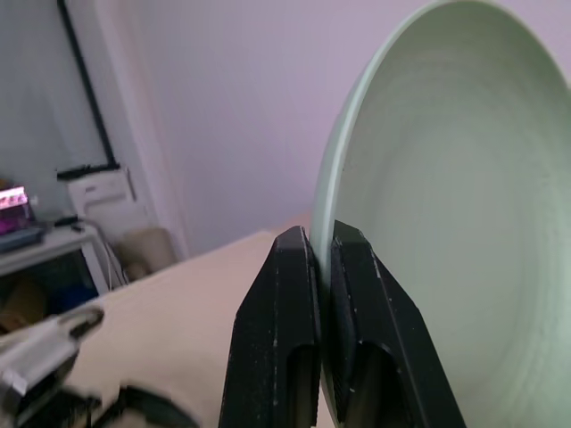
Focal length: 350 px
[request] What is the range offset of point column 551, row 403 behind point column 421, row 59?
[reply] 2.8 centimeters
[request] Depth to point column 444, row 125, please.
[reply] 14.2 centimeters
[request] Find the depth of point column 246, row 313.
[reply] 6.5 centimeters
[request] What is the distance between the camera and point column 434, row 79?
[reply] 13.0 centimeters
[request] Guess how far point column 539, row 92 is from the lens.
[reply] 15.6 centimeters
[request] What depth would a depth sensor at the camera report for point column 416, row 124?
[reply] 13.2 centimeters
